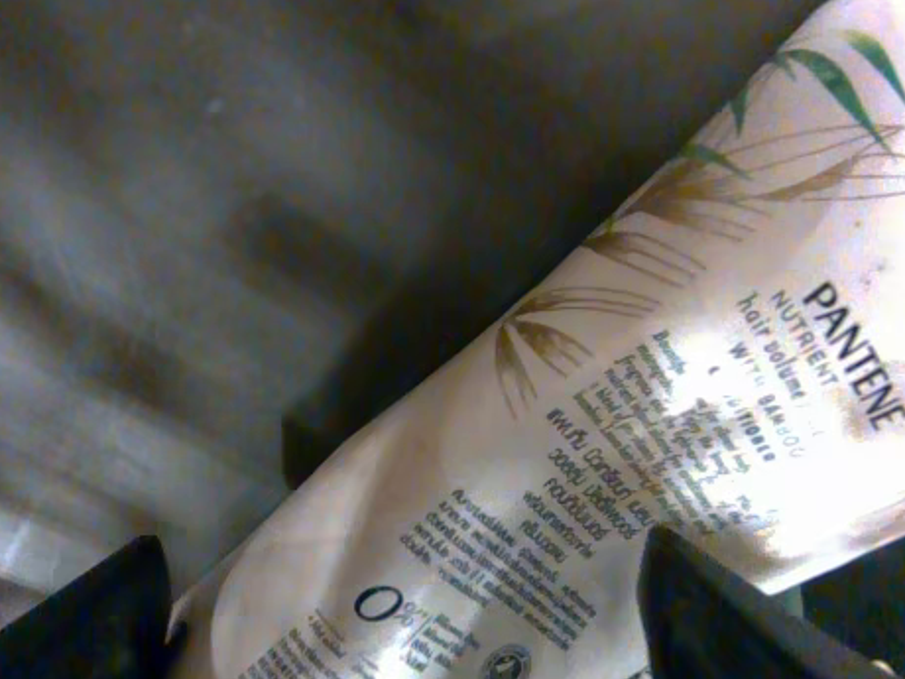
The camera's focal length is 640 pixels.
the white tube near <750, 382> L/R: Right
